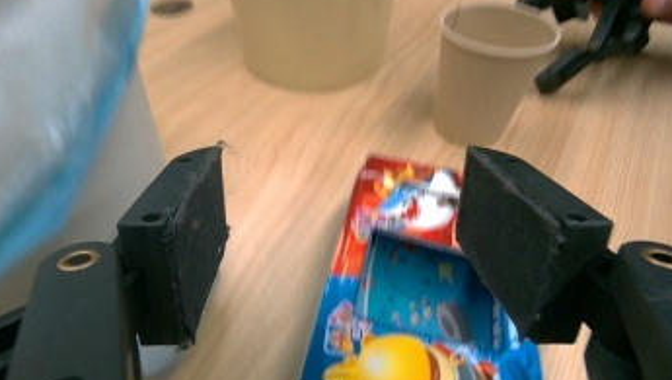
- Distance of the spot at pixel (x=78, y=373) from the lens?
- 49 millimetres.
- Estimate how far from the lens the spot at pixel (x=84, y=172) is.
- About 121 millimetres from the camera.
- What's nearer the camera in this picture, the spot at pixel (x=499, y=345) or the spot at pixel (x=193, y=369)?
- Closer: the spot at pixel (x=499, y=345)
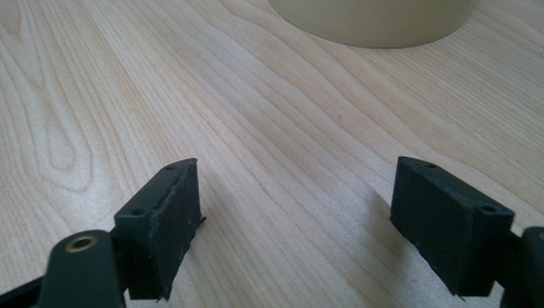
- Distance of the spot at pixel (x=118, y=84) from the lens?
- 138 millimetres.
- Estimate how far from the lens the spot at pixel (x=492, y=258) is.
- About 59 millimetres from the camera.
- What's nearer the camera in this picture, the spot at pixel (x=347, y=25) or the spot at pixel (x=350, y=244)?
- Closer: the spot at pixel (x=350, y=244)
